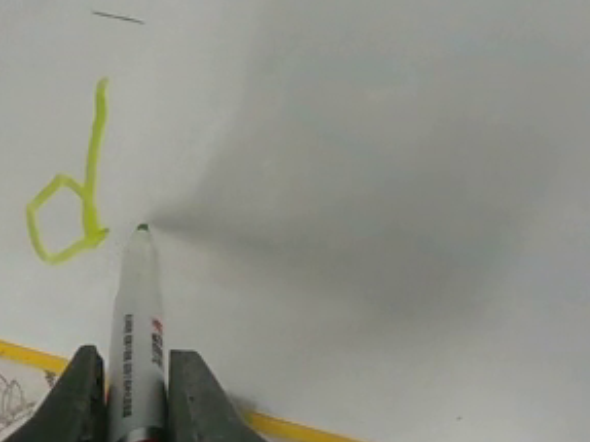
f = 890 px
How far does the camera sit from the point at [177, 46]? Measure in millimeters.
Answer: About 187 millimeters
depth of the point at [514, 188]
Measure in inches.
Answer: About 8.0 inches
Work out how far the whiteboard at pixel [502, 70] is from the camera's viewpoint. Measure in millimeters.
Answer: About 186 millimeters
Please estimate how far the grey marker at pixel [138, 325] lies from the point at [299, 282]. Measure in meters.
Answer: About 0.073 meters
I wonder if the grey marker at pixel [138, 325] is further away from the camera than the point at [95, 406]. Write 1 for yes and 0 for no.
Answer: 1
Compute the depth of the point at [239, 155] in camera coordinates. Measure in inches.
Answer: About 7.8 inches
